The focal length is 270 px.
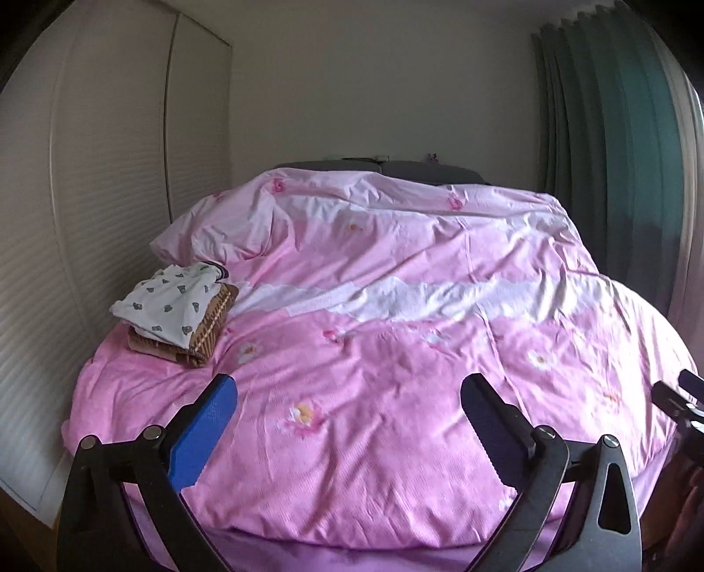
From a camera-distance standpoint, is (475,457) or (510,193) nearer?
(475,457)

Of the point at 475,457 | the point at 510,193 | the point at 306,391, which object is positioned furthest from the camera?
the point at 510,193

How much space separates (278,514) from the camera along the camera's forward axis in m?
0.255

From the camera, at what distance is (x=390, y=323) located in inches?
23.03

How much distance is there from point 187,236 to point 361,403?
698 mm

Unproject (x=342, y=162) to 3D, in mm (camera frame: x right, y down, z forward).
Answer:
(-45, -1126, 2029)

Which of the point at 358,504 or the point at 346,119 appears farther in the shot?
the point at 346,119

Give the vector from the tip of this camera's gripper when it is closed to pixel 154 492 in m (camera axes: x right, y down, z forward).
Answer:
(-0.048, 0.013, -0.089)

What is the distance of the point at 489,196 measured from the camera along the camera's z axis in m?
0.796

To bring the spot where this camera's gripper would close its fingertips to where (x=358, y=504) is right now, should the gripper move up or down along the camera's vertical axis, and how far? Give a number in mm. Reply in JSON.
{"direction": "down", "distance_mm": 218}

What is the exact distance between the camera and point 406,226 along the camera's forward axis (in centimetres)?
78.6

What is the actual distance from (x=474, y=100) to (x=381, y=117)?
92.8 cm

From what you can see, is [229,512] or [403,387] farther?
[403,387]

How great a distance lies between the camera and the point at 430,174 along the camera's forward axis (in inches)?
72.87

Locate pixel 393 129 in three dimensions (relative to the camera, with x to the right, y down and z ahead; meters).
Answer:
(0.395, -1.499, 2.038)

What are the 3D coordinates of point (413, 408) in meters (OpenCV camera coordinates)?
(0.098, 0.163, 0.374)

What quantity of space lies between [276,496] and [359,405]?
0.184 metres

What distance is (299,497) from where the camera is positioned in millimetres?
274

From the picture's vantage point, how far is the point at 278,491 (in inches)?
10.90

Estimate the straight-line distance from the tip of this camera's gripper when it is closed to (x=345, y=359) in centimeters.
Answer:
35.4

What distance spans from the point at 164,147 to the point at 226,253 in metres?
1.274

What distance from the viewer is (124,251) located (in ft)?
3.587

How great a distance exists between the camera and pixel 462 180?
1.803m

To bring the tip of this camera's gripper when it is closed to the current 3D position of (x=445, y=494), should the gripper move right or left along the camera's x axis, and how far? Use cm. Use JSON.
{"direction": "right", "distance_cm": 12.6}

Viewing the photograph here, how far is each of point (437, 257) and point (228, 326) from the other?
1.877 feet

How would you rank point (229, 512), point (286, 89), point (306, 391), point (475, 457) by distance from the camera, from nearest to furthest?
point (229, 512) → point (475, 457) → point (306, 391) → point (286, 89)

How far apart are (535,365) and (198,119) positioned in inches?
95.21
